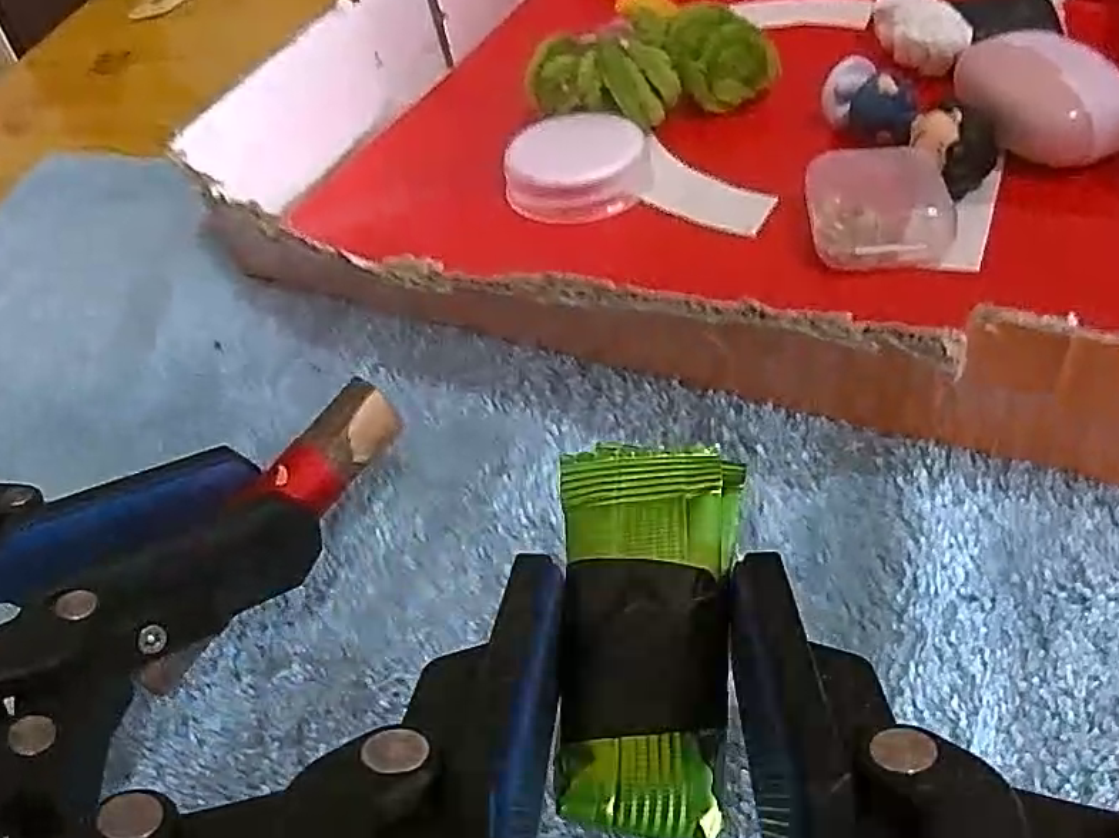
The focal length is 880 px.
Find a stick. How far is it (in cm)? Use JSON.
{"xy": [349, 441], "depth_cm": 15.6}
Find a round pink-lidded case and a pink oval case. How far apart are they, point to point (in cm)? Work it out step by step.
Round pink-lidded case: at (578, 170), depth ≈ 22.0 cm
Pink oval case: at (1048, 99), depth ≈ 20.1 cm
Difference across the image ≈ 12.1 cm
Depth difference = 22.0 − 20.1 = 1.9 cm
Total distance = √(difference across the image² + depth difference²) = √(12.1² + 1.9²) = 12.2 cm
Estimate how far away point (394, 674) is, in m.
0.155
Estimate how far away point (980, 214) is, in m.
0.205
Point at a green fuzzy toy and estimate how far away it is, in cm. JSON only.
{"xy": [649, 63], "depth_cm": 23.7}
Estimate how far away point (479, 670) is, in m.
0.092
